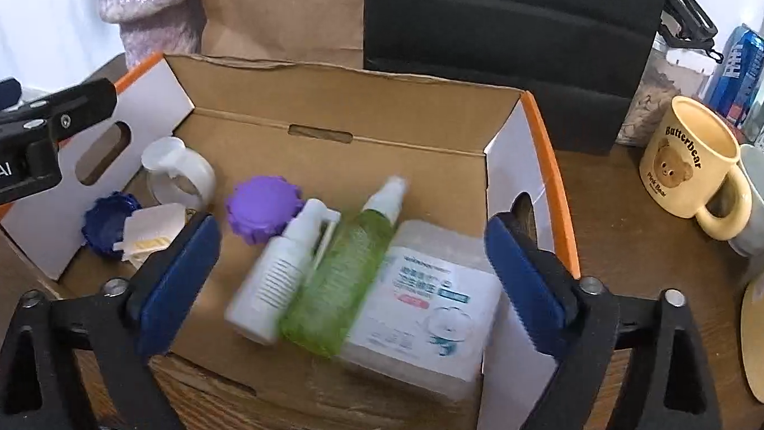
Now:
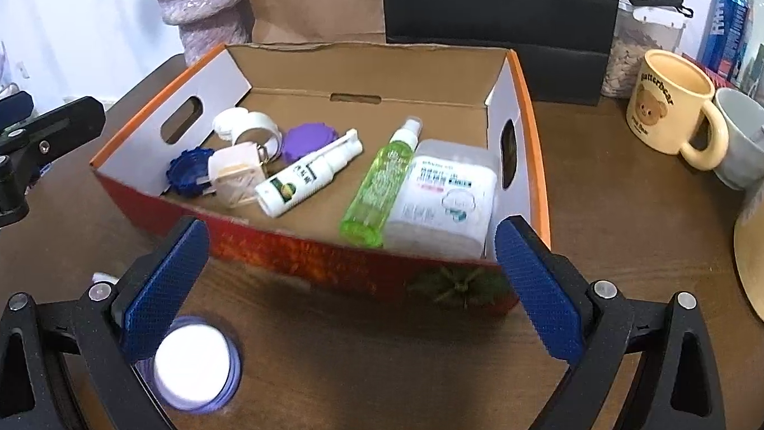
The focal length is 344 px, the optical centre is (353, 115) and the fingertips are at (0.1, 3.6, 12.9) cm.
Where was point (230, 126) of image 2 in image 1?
[160, 165]
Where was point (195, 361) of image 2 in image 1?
out of view
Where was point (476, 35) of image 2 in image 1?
[478, 64]
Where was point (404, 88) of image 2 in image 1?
[383, 125]
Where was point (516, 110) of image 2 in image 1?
[538, 179]
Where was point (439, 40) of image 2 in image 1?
[432, 69]
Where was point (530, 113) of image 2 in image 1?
[558, 183]
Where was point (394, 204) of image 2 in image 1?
[359, 316]
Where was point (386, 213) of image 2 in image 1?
[345, 326]
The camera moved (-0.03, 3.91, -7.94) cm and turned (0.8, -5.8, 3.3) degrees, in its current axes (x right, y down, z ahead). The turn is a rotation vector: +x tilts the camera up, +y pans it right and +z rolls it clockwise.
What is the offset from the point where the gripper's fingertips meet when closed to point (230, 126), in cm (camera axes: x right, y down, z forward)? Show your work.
Match in image 1: (160, 165)
Lens distortion: too large to triangulate
Estimated depth: about 34.0 cm
Right of the camera: about -12.8 cm
Down from the camera: about 1.1 cm
From the fingertips = (right, down, depth) - fingertips = (-12.8, 1.1, 34.0) - (0.1, 3.6, 12.9) = (-12.9, -2.5, 21.1) cm
Between the fingers? no
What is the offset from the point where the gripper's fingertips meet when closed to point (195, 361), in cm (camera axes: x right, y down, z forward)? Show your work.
Match in image 1: out of view, so can't triangulate
Estimated depth: about 15.9 cm
Right of the camera: about -10.0 cm
Down from the camera: about 15.6 cm
From the fingertips = (right, down, depth) - fingertips = (-10.0, 15.6, 15.9) - (0.1, 3.6, 12.9) = (-10.1, 12.0, 3.0) cm
Between the fingers? no
